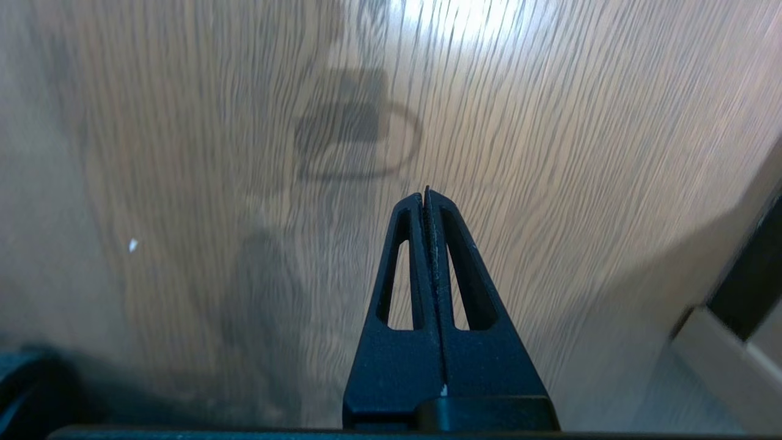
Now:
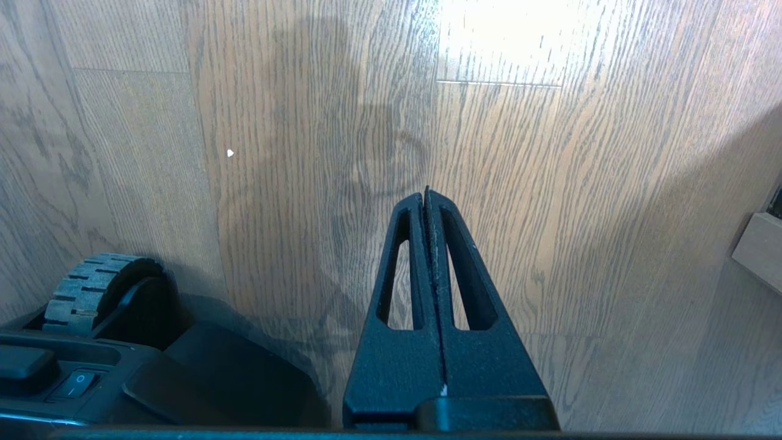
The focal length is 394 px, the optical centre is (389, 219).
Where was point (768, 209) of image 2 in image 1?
[708, 302]
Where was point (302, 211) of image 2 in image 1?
[224, 303]
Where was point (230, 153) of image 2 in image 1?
[133, 243]
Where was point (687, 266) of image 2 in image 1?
[629, 350]
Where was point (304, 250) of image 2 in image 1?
[229, 339]
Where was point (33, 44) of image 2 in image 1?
out of view
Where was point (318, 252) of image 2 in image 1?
[245, 341]
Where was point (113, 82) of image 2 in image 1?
out of view
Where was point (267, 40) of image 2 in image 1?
[169, 127]
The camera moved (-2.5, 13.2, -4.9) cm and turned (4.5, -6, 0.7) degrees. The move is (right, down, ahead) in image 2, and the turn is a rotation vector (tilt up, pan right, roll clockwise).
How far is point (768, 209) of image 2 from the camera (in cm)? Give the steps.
Same point in image 1: (708, 302)
Lens distortion: too large to triangulate
Depth ≈ 43.5 cm
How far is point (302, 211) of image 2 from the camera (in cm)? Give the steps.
Same point in image 1: (224, 303)
Lens distortion: small
With the camera's turn undone = (224, 303) rotated by (-4.5, 6, -0.7) degrees = (269, 334)
Shift in y = 334 − 211 = 123 px
Pixels from centre = 334 − 219 = 115 px
Depth = (focal length × move down − pixels from centre × move ahead) ÷ shift = (394 × 13.2 − 115 × (-4.9)) ÷ 123 = (5200.8 − (-563.5)) ÷ 123 = 5764.3 ÷ 123 = 46.9 cm
